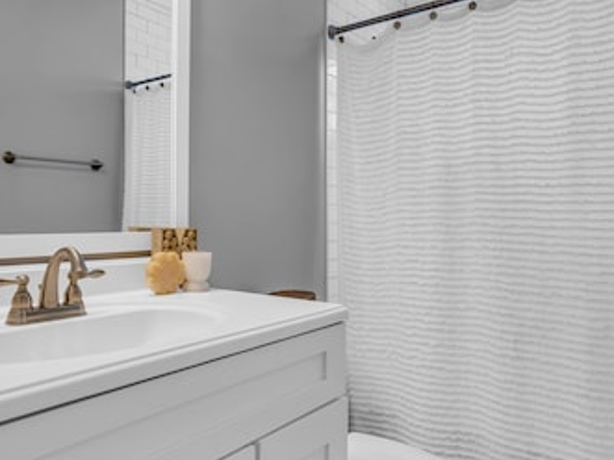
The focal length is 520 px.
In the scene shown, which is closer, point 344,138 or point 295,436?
point 295,436

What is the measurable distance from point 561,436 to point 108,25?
5.90 ft

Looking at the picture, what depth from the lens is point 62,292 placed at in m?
1.19

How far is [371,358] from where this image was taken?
208 cm

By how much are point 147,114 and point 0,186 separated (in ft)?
1.44

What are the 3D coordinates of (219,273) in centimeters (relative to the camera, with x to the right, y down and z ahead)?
(-28, 14, 168)

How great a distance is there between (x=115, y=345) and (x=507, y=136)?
136 cm

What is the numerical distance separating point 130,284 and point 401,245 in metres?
1.02

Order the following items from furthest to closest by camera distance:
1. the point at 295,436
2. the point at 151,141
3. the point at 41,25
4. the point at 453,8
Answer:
the point at 453,8 → the point at 151,141 → the point at 41,25 → the point at 295,436

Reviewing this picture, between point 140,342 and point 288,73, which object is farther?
point 288,73

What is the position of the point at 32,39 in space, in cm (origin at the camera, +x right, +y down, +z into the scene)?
(-64, -44, 119)

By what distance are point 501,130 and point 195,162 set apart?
1010mm

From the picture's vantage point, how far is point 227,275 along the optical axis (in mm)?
1701

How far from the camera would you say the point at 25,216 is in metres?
1.18

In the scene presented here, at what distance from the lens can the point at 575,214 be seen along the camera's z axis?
163cm

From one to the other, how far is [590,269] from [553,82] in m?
0.59

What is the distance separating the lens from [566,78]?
163 cm

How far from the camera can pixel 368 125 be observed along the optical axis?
6.84ft

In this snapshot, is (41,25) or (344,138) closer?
(41,25)

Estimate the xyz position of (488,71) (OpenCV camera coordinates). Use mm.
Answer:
(615, -539, 1775)

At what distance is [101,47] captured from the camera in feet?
4.38

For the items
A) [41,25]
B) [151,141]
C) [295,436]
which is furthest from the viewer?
[151,141]

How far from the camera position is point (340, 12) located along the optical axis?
227 centimetres
